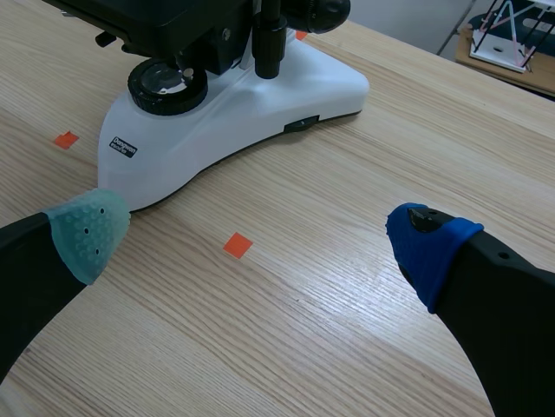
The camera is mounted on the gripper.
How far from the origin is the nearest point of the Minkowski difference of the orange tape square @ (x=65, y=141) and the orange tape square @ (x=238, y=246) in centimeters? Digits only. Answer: 19
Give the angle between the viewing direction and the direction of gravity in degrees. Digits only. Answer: 31
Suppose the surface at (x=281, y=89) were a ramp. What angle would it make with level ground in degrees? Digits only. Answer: 21
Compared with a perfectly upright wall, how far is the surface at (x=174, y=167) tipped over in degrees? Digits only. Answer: 5
